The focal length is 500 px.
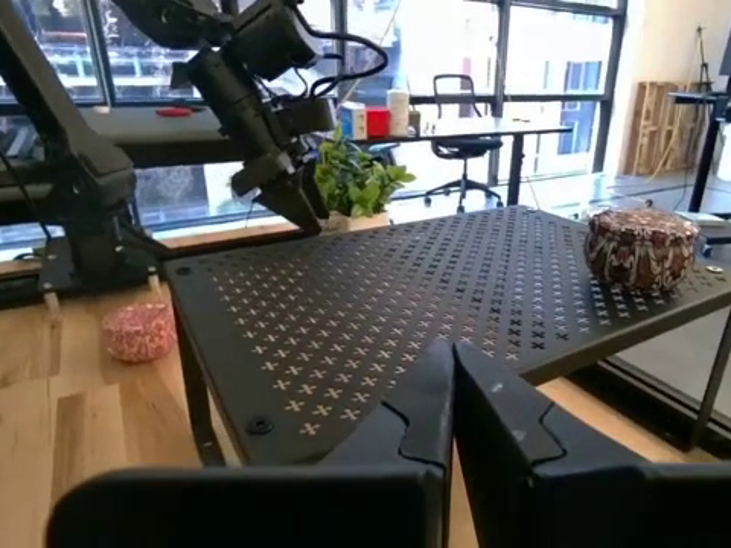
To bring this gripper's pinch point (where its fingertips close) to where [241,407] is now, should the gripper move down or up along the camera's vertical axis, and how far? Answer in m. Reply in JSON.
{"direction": "down", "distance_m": 0.033}

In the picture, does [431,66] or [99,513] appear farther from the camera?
[431,66]

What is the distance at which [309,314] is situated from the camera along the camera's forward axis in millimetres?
266

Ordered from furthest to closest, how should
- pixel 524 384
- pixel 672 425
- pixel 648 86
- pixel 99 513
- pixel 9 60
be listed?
1. pixel 648 86
2. pixel 9 60
3. pixel 672 425
4. pixel 524 384
5. pixel 99 513

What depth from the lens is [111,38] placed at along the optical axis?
2943 millimetres

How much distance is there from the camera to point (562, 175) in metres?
4.805

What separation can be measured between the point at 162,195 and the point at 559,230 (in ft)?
10.408

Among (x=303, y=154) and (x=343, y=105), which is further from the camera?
(x=343, y=105)

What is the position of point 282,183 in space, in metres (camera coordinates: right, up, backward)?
(-0.085, 0.094, -0.526)

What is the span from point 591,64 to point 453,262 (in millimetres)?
4941

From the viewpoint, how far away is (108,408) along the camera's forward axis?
42.3 cm

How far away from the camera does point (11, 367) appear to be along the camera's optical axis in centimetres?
48.9

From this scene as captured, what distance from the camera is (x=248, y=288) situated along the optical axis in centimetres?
29.8

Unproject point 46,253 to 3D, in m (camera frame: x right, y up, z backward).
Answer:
(-0.422, 0.027, -0.698)

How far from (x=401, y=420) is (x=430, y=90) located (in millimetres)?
3951

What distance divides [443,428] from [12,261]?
82.7cm

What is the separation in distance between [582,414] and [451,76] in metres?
3.733

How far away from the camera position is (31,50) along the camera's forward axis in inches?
22.36

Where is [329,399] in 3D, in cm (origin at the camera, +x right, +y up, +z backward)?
(-1.4, -5.0, -19.8)

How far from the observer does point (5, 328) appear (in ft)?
1.839

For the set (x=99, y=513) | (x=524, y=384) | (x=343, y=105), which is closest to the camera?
(x=99, y=513)

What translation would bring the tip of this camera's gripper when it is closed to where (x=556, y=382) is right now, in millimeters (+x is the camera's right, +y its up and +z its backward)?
(150, -79, -322)

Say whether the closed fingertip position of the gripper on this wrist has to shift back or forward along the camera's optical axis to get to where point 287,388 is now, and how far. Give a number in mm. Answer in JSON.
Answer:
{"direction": "forward", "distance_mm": 98}

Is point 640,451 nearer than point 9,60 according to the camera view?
Yes

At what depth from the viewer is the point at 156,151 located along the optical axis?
1.024 meters

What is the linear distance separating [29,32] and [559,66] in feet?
14.916

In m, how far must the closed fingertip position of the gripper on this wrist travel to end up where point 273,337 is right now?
0.153
